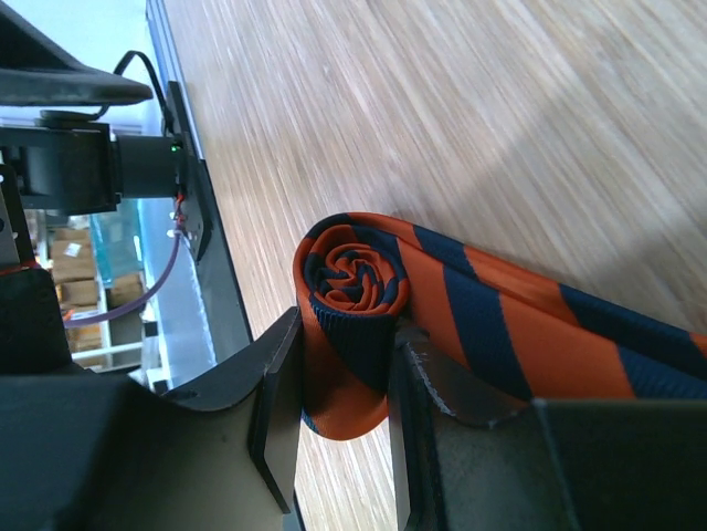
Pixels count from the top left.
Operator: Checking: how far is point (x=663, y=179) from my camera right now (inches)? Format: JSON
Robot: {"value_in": 3.4}
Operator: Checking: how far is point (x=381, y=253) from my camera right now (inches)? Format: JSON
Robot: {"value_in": 5.7}
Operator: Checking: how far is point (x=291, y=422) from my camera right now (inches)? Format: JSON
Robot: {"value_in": 4.6}
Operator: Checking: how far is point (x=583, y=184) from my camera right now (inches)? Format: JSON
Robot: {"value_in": 3.9}
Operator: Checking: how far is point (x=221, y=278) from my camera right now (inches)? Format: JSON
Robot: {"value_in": 15.0}
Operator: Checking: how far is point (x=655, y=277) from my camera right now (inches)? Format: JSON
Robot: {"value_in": 3.5}
